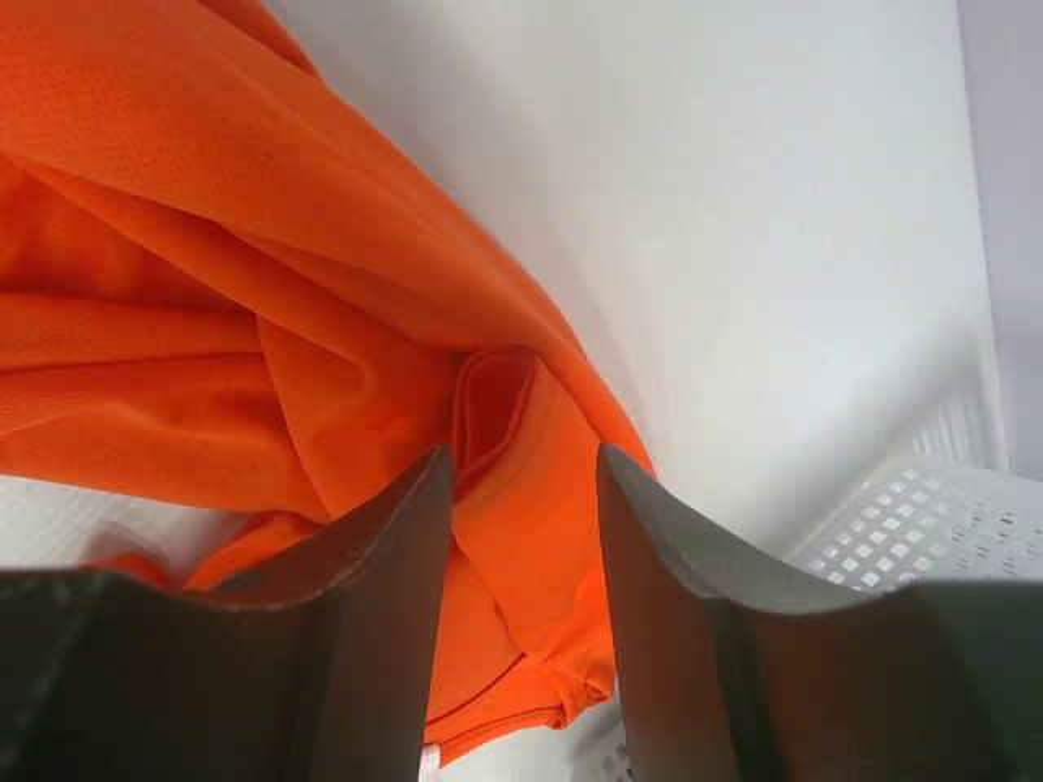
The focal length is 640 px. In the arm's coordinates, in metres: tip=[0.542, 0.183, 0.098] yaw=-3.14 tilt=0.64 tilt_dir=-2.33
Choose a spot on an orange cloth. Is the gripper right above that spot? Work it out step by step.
Orange cloth: pixel (295, 302)
Going straight down, the gripper lands at: (451, 406)
Error right in the image ≈ -0.038 m
Error up in the image ≈ 0.035 m
Image right, in the arm's axes = (cos(yaw), sin(yaw)) = (cos(-3.14), sin(-3.14)) = (-1.000, -0.002)
Image up, in the arm's axes = (-sin(yaw), cos(yaw)) = (0.002, -1.000)
Move = error right · image right + error up · image up = -0.038 · (-1.000, -0.002) + 0.035 · (0.002, -1.000) = (0.038, -0.035) m
New position = tip + move = (0.542, 0.183) + (0.038, -0.035) = (0.580, 0.148) m
Length of the move = √(0.038² + (-0.035)²) = 0.052 m
Lined up (within 0.02 m)? 0.052 ≥ 0.02, so no
